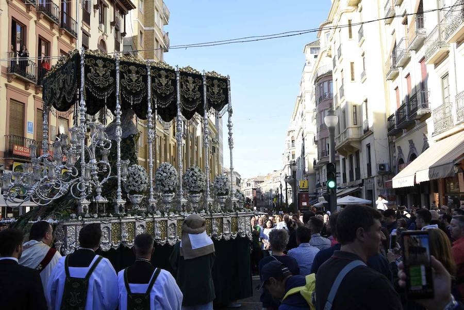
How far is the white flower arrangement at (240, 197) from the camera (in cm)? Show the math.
Opposite edges: (236, 189), (244, 202)
Real size ≈ 36.5 cm
Apparent size = sqrt((244 - 236)^2 + (202 - 189)^2) = 15 px
Focal length ≈ 490 px
Distance from the camera = focal length * real size / apparent size = 490 * 36.5 / 15 = 1192.3 cm
